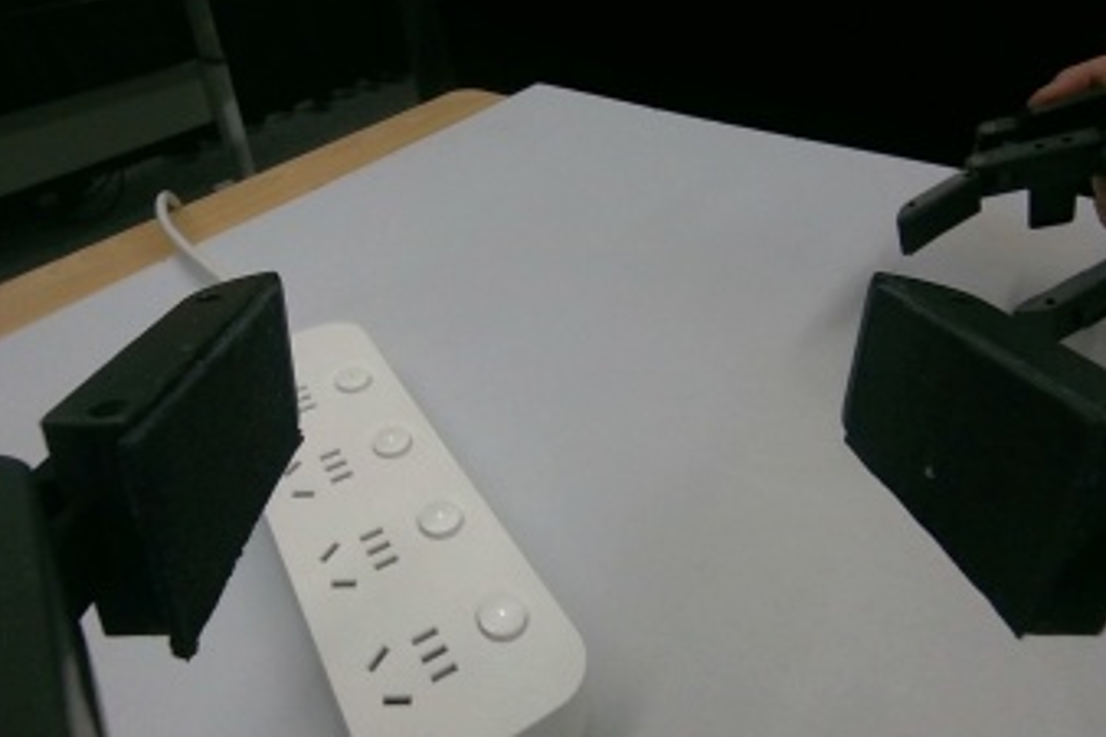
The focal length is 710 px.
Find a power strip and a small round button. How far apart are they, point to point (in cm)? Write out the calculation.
Power strip: pixel (446, 633), depth ≈ 20.7 cm
Small round button: pixel (502, 614), depth ≈ 21.0 cm
Gap in the image plane ≈ 1.7 cm
Depth gap = 21.0 - 20.7 = 0.3 cm
Straight-line distance = sqrt(gap in the image plane^2 + depth gap^2) = sqrt(1.7^2 + 0.3^2) = 1.7 cm
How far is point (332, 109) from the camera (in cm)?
230.6
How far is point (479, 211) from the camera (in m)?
0.479
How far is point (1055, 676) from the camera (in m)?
0.221
